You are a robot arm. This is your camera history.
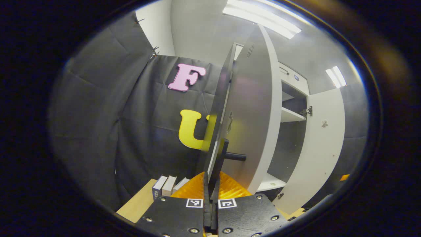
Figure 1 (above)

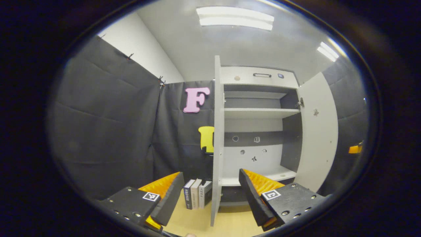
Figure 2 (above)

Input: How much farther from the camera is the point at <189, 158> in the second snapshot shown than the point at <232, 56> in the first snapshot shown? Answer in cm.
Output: 13.2 cm
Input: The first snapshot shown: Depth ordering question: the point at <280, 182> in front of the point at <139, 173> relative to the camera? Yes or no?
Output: yes
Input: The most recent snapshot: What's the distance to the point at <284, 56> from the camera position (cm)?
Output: 33.8 cm
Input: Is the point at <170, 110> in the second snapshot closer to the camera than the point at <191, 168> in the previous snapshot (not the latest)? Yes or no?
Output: no
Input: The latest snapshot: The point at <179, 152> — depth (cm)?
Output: 22.6 cm
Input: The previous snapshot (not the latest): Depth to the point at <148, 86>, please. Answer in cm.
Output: 18.0 cm
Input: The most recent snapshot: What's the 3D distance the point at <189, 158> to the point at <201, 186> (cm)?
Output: 10.1 cm
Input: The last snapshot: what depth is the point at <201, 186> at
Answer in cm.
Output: 12.4 cm
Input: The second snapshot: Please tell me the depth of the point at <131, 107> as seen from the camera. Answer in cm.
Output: 20.0 cm
